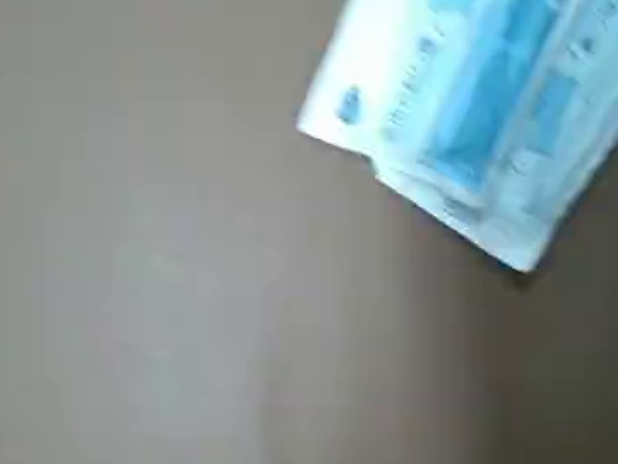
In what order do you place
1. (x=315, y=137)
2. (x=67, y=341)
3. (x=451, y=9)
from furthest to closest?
1. (x=67, y=341)
2. (x=315, y=137)
3. (x=451, y=9)

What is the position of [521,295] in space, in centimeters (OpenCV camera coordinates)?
(16.9, 5.0, 51.5)

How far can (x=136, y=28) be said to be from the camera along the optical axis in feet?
1.639

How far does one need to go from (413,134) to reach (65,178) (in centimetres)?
26.0

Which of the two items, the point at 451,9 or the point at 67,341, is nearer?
the point at 451,9

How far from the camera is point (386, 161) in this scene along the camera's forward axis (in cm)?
49.8

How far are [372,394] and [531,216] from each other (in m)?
0.190

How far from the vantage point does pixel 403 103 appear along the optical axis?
1.584 ft

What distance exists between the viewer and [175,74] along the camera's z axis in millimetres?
503

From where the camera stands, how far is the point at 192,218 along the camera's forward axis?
20.40 inches

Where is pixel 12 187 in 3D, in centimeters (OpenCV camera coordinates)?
(-22.0, -3.2, 52.1)

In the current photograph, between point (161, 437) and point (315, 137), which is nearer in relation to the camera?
point (315, 137)

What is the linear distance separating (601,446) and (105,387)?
41.8 cm

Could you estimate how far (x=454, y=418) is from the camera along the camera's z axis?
1.748ft

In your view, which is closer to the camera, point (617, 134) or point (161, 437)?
point (617, 134)

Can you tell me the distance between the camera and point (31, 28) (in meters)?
0.503

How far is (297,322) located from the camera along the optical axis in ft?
1.729

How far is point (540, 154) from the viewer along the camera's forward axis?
1.588 ft

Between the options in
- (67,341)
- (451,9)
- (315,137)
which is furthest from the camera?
(67,341)

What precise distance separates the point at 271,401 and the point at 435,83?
0.915 ft

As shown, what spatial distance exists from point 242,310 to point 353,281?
9.1 centimetres

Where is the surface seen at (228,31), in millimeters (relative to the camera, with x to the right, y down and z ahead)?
(-56, -141, 497)

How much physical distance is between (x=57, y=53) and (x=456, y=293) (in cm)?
34.3
